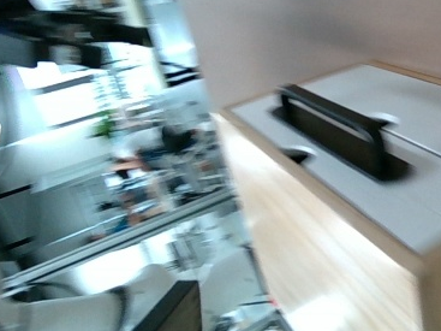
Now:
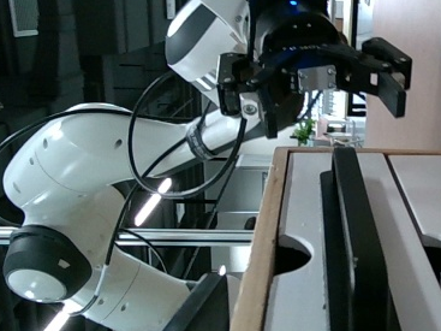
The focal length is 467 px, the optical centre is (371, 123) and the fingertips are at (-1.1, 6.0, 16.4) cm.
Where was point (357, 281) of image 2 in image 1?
[372, 135]
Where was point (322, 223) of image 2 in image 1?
[301, 133]
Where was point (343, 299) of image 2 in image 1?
[359, 153]
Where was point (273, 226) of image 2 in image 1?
[270, 145]
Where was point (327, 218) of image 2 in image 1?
[304, 129]
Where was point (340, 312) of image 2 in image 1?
[362, 159]
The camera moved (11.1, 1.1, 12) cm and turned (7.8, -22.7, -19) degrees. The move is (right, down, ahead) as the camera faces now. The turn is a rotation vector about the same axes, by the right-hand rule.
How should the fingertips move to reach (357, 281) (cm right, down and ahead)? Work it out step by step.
Match in image 1: (372, 135)
Lens distortion: small
With the camera's turn undone = (372, 135) rotated by (-7.8, 22.7, 19) degrees = (550, 235)
Disparity in x = 550 - 357 = 193 px
Pixels from centre = 550 - 371 = 179 px
Depth = (focal length * move right - pixels from centre * move ahead) / disparity = (467 * 11.1 - 179 * 12) / 193 = (5183.7 - 2148) / 193 = 3035.7 / 193 = 15.7 cm
Right of the camera = (x - centre x) * depth / focal length = (357 - 371) * 15.7 / 467 = -0.5 cm
Down from the camera = (y - centre y) * depth / focal length = (281 - 123) * 15.7 / 467 = 5.3 cm
From the fingertips = (right, down, depth) - fingertips = (-0.5, 5.3, 15.7) - (-1.1, 6.0, 16.4) = (0.6, -0.7, -0.7) cm
Between the fingers? yes
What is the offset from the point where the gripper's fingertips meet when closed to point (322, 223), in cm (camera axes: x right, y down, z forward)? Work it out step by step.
Match in image 1: (301, 133)
Lens distortion: small
With the camera's turn undone = (301, 133) rotated by (-7.8, 22.7, 19) degrees = (476, 205)
Disparity in x = 476 - 322 = 154 px
Pixels from centre = 476 - 371 = 105 px
Depth = (focal length * move right - pixels from centre * move ahead) / disparity = (467 * 11.1 - 105 * 12) / 154 = (5183.7 - 1260) / 154 = 3923.7 / 154 = 25.5 cm
Right of the camera = (x - centre x) * depth / focal length = (322 - 371) * 25.5 / 467 = -2.7 cm
Down from the camera = (y - centre y) * depth / focal length = (223 - 123) * 25.5 / 467 = 5.5 cm
From the fingertips = (right, down, depth) - fingertips = (-2.7, 5.5, 25.5) - (-1.1, 6.0, 16.4) = (-1.6, -0.5, 9.1) cm
Between the fingers? no
